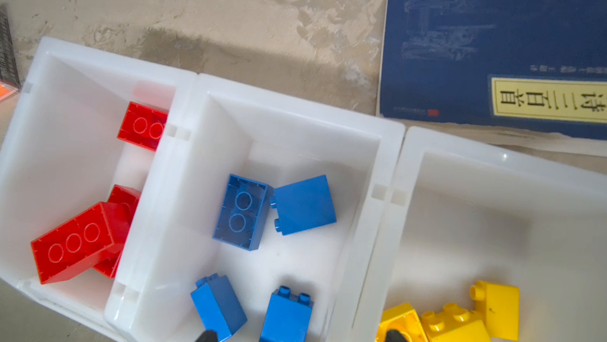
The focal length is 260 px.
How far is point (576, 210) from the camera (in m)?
0.141
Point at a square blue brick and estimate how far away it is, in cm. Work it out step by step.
Location: (244, 211)
Endpoints: (221, 207), (265, 219)
Size in pixels = √((265 - 221)² + (219 - 207)²) = 46 px
Real size ≈ 3.5 cm
Distance = focal length · real size / size in pixels = 260 · 3.5 / 46 = 19.8 cm
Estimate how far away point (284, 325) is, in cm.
19.1
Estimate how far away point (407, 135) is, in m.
0.134
